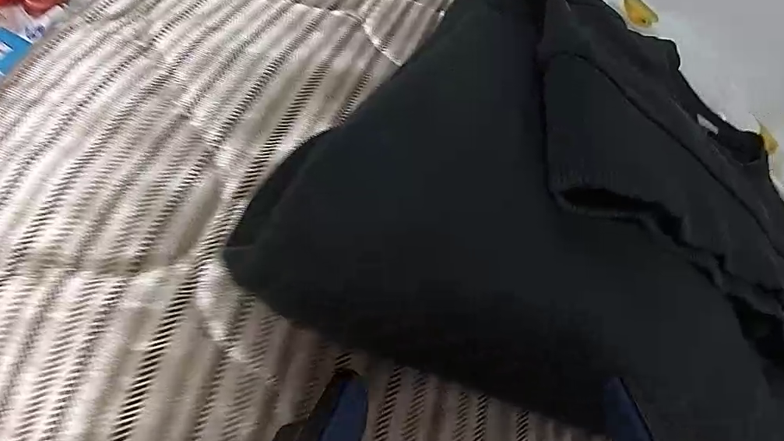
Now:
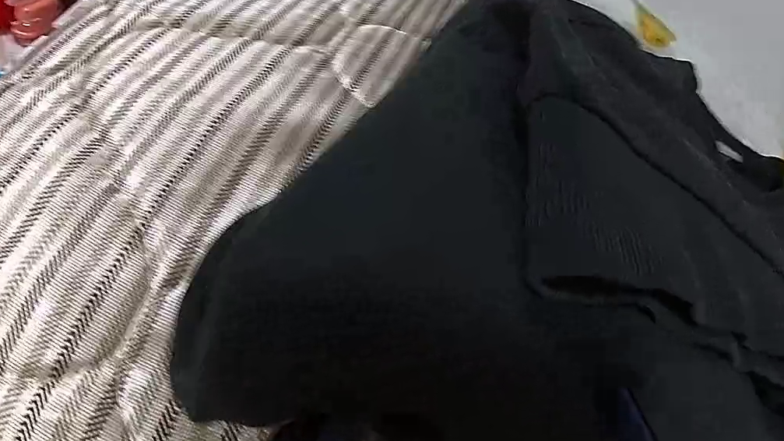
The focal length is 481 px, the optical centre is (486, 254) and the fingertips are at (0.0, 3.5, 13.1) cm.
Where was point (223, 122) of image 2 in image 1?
[278, 67]
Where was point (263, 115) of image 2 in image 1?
[312, 64]
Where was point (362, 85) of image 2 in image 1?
[390, 46]
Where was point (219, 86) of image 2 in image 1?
[270, 38]
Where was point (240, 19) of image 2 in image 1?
out of view
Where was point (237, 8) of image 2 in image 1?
out of view
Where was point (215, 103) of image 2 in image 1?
[268, 51]
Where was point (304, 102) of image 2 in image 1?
[345, 55]
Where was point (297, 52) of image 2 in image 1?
[333, 15]
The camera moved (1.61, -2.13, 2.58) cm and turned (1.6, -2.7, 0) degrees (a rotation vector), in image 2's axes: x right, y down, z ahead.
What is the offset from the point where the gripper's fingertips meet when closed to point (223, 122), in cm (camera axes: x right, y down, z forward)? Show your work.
In image 1: (278, 67)
Lens distortion: too large to triangulate
Depth ≈ 13.6 cm
Right of the camera ≈ -8.6 cm
Down from the camera ≈ -4.3 cm
Offset = (right, down, depth) − fingertips = (-8.6, -4.3, 13.6) − (0.0, 3.5, 13.1) = (-8.6, -7.8, 0.5) cm
Would closing now pinch that exact spot? no
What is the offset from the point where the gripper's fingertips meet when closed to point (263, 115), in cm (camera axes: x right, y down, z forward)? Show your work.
In image 1: (312, 64)
Lens distortion: significant, but it mostly cancels in the depth
Corrected for the turn = (312, 64) rotated by (-1.6, 2.7, 0) degrees = (339, 82)
Parallax in x = 339 − 263 = 76 px
Pixels from centre = 339 − 486 = -147 px
Depth = (focal length × move right − pixels from centre × move ahead) / parallax = (481 × 1.61 − (-147) × 2.58) / 76 = (774.41 − (-379.26)) / 76 = 1153.67 / 76 = 15.2 cm
Right of the camera ≈ -7.9 cm
Down from the camera ≈ -4.9 cm
Offset = (right, down, depth) − fingertips = (-7.9, -4.9, 15.2) − (0.0, 3.5, 13.1) = (-7.9, -8.4, 2.1) cm
Would closing now pinch that exact spot? no
